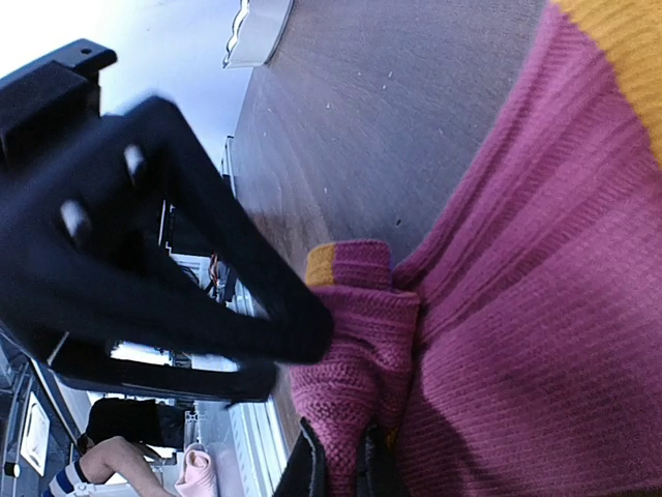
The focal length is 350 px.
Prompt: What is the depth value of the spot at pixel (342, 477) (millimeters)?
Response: Maybe 65 mm.

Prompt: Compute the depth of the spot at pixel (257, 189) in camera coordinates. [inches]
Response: I'd estimate 11.9 in.

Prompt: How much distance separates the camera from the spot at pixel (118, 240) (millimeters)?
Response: Somewhere near 72 mm.

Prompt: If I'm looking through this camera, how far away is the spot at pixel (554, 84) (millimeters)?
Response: The depth is 60 mm.

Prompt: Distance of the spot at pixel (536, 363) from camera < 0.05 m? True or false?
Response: False

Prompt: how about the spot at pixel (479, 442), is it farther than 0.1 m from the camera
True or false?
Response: False

